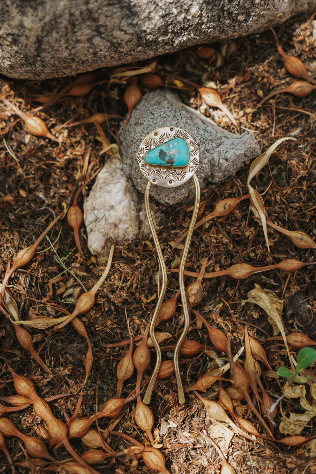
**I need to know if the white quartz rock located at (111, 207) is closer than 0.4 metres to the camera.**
Yes.

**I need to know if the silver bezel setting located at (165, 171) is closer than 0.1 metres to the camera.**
No.

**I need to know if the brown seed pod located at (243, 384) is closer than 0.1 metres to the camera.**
No.

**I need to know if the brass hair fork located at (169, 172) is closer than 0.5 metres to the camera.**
Yes.

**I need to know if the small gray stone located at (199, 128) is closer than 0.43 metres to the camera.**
Yes.

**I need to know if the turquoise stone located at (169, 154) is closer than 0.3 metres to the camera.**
Yes.

